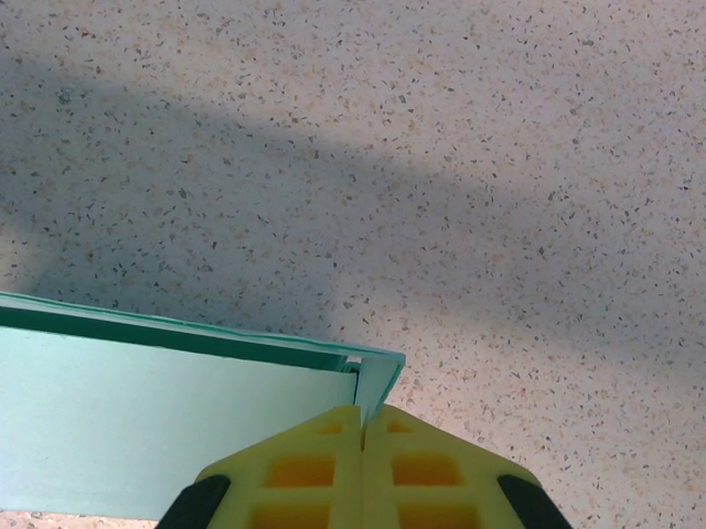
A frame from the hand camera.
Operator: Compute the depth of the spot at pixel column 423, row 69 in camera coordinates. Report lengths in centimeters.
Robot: Close to 23.4 centimeters.
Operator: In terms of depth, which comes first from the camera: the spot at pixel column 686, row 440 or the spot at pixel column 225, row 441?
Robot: That would be the spot at pixel column 225, row 441.
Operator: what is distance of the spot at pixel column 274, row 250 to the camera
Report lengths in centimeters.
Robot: Approximately 21.5 centimeters.
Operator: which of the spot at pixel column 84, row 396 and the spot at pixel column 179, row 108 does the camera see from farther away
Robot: The spot at pixel column 179, row 108 sits farther back.
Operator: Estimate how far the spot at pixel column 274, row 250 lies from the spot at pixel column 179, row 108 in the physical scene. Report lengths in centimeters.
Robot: roughly 8.5 centimeters
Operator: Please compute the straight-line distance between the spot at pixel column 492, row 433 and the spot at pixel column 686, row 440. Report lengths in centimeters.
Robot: Approximately 11.6 centimeters.
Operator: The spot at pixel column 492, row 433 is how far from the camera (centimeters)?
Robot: The camera is 22.4 centimeters from the spot at pixel column 492, row 433.
